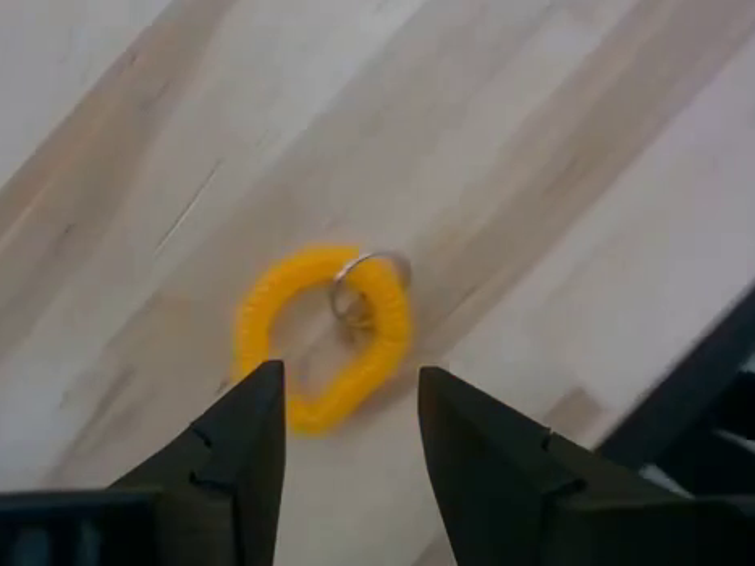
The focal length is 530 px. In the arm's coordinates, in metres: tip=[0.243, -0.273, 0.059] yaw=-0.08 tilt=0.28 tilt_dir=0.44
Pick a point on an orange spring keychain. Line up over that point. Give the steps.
Orange spring keychain: at (324, 338)
Where the gripper would land: (295, 312)
Offset right in the picture ≈ 0.010 m
Offset up in the picture ≈ -0.009 m
Picture right, in the arm's axes = (cos(yaw), sin(yaw)) = (cos(-0.08), sin(-0.08)) = (0.997, -0.080)
Picture up, in the arm's axes = (-sin(yaw), cos(yaw)) = (0.080, 0.997)
Move = offset right * picture right + offset up * picture up = 0.010 * (0.997, -0.080) + (-0.009) * (0.080, 0.997) = (0.009, -0.010) m
Target = tip + move = (0.243, -0.273) + (0.009, -0.010) = (0.252, -0.283) m
Distance to move = sqrt(0.009^2 + (-0.010)^2) = 0.013 m
Lined up before moving (within 0.02 m)? 0.013 < 0.02, so yes
